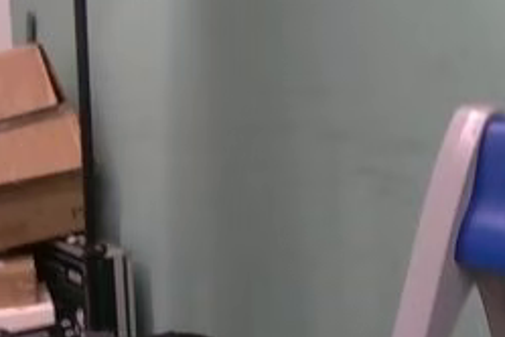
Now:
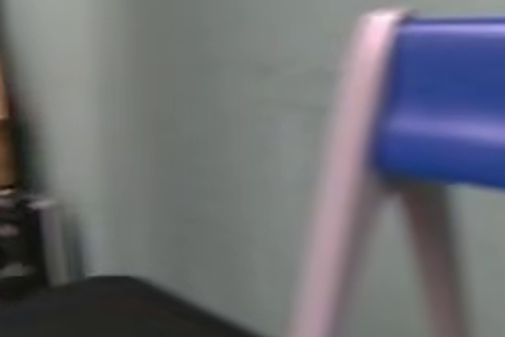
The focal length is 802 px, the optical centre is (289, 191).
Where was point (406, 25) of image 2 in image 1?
[497, 123]
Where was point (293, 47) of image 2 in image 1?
[366, 115]
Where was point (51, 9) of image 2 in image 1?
[131, 65]
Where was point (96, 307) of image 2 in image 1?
out of view
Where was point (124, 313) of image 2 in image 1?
out of view
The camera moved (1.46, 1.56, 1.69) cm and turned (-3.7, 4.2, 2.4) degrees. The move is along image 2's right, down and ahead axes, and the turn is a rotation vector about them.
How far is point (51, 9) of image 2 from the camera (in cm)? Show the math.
In image 1: (131, 65)
Lens distortion: small
Corrected for the turn = (131, 65) rotated by (3.7, -4.2, -2.4) degrees = (60, 17)
Shift in x = 60 - 51 = 9 px, too small to triangulate
Estimated depth ≈ 162.4 cm
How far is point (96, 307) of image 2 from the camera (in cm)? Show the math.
In image 1: out of view, so can't triangulate
Estimated depth ≈ 78.1 cm
